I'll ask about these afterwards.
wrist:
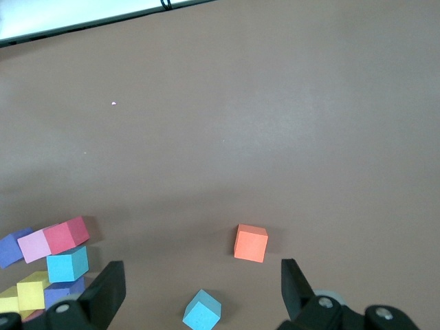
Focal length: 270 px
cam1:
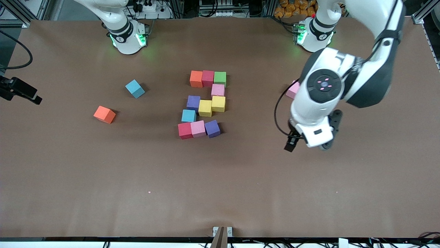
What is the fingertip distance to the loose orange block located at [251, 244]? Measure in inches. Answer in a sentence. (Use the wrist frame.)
Measured at the fingertips, my distance to the loose orange block located at [251, 244] is 16.5 inches.
